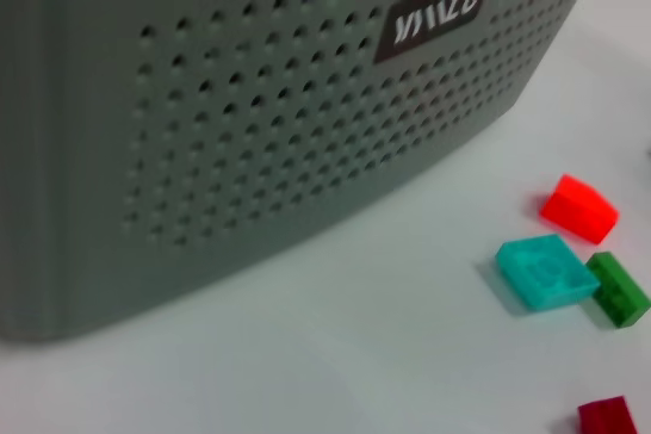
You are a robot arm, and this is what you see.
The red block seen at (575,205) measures 3.1cm across.
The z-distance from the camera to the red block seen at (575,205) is 35.0cm.
